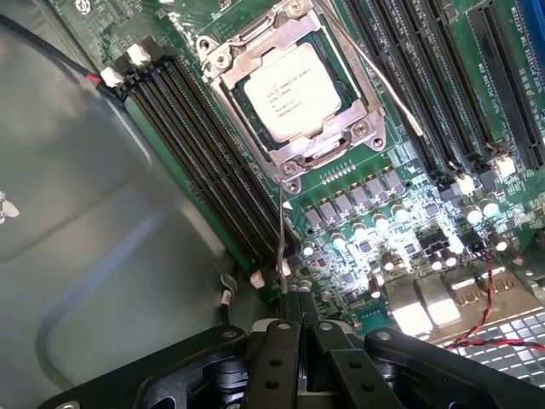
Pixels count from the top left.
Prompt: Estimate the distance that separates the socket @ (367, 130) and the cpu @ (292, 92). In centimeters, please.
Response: Approximately 5 cm

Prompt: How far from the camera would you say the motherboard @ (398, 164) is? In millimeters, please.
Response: Approximately 197 mm

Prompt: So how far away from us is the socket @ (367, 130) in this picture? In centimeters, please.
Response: Approximately 18 cm

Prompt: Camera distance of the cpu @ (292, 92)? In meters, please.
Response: Approximately 0.18 m

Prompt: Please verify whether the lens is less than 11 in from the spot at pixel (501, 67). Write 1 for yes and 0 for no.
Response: 1

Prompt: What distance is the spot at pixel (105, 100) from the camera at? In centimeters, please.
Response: Approximately 20 cm

